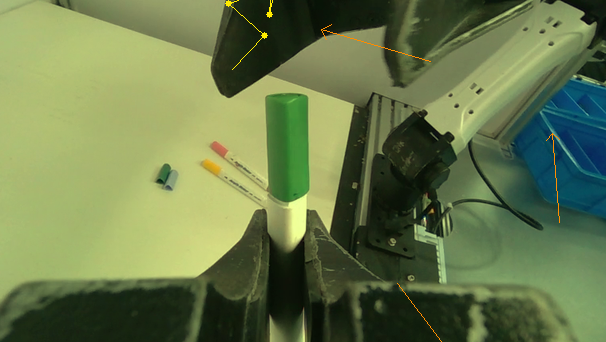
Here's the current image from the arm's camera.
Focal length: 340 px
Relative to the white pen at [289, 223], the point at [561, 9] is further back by 298 millimeters.
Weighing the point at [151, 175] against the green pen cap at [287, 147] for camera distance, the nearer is the green pen cap at [287, 147].
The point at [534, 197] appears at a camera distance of 654 millimeters.
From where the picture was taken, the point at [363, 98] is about 764 millimeters away.
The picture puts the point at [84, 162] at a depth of 452 millimeters.
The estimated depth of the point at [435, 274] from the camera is 467 millimeters.
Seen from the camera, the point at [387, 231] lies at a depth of 487 millimeters.
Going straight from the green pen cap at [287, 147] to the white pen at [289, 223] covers 25 millimeters.
